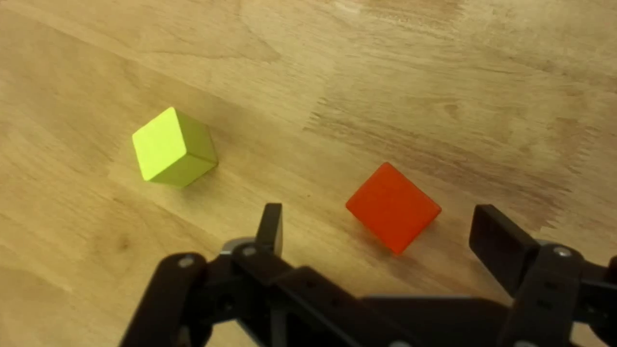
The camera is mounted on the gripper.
Determine the physical width of the red block at 394,208. Answer: Somewhere near 0.032 metres.
